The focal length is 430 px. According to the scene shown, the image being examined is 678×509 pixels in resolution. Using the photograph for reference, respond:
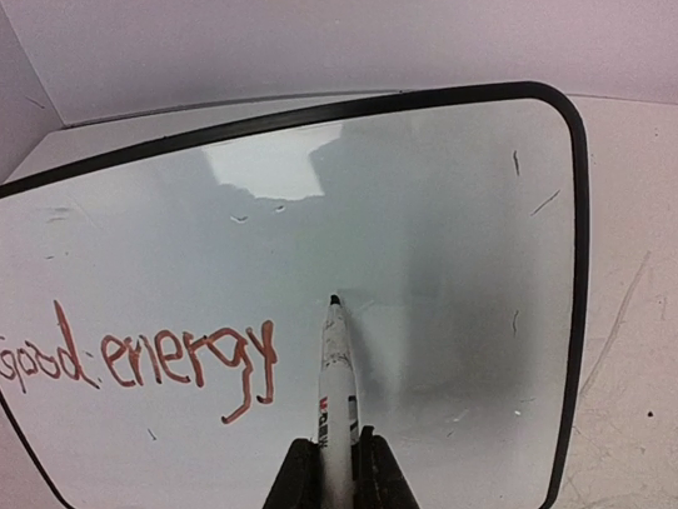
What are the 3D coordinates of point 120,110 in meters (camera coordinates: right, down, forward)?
(-0.413, -0.269, 0.713)

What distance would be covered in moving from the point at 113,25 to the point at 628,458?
822 mm

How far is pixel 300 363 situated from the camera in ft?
0.53

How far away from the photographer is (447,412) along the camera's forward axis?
0.532 feet

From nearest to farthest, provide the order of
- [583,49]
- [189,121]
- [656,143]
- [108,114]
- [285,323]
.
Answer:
[285,323] → [656,143] → [583,49] → [189,121] → [108,114]

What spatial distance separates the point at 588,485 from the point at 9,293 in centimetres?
33.1

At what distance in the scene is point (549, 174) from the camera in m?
0.13

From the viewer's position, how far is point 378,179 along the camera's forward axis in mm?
137

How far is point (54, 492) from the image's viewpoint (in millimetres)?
211

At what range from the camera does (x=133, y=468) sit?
190mm

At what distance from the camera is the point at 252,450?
0.18 metres

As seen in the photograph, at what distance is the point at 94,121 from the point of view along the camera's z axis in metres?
0.76

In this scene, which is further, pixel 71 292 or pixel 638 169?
pixel 638 169

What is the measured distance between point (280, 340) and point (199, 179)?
0.07 meters

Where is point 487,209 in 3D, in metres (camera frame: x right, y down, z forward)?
(0.049, -0.015, 0.137)

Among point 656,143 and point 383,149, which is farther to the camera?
point 656,143

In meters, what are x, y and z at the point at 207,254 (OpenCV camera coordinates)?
(-0.047, 0.000, 0.150)

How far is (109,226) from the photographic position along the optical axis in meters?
0.15

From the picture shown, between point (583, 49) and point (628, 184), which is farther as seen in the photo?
point (583, 49)

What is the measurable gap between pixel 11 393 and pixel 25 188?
124mm

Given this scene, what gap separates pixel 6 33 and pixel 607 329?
39.90 inches

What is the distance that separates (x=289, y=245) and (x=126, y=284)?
70 mm

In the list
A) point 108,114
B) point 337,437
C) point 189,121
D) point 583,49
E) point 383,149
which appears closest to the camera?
point 337,437
